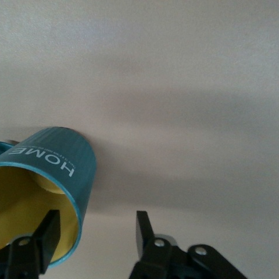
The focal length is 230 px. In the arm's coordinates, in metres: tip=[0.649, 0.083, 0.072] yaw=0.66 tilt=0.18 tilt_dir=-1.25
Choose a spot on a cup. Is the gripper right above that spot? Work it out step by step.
Cup: pixel (52, 160)
Spot straight below the gripper: (107, 179)
Offset right in the picture ≈ -0.028 m
Offset up in the picture ≈ 0.051 m
Picture right, in the arm's axes = (cos(yaw), sin(yaw)) = (cos(0.66), sin(0.66)) = (0.790, 0.613)
Picture up, in the arm's axes = (-sin(yaw), cos(yaw)) = (-0.613, 0.790)
Move = offset right * picture right + offset up * picture up = -0.028 * (0.790, 0.613) + 0.051 * (-0.613, 0.790) = (-0.053, 0.023) m
Target = tip + move = (0.649, 0.083) + (-0.053, 0.023) = (0.596, 0.106) m
Distance to move = sqrt((-0.053)^2 + 0.023^2) = 0.058 m
Lined up (within 0.02 m)? 0.058 >= 0.02, so no
